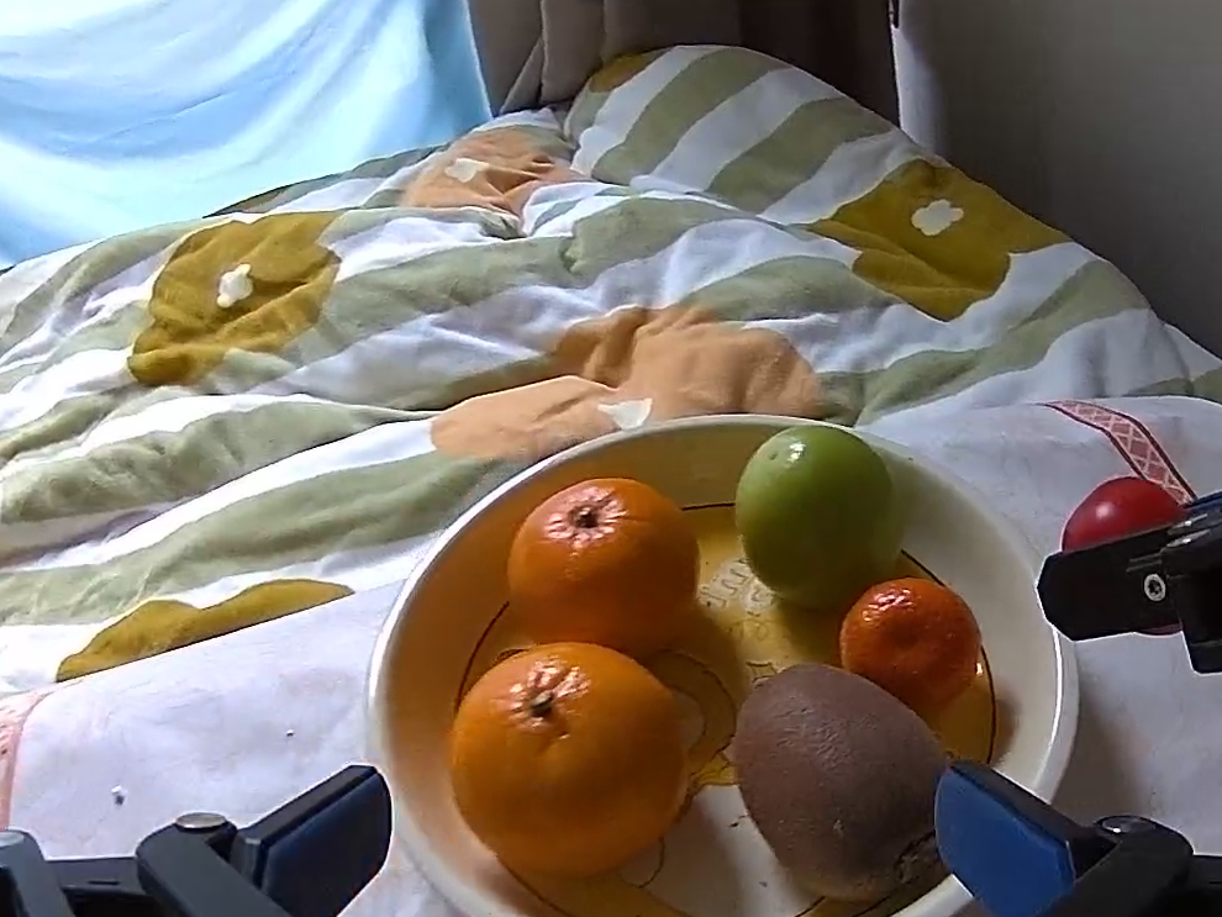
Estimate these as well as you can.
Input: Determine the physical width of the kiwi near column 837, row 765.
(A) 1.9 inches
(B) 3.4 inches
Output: (A) 1.9 inches
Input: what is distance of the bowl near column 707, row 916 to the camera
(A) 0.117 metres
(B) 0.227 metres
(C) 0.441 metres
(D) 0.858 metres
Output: (B) 0.227 metres
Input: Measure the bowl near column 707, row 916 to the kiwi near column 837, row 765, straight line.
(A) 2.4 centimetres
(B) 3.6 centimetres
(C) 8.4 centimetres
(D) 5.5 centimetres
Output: (D) 5.5 centimetres
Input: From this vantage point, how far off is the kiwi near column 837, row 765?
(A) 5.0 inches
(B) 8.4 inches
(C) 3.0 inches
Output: (B) 8.4 inches
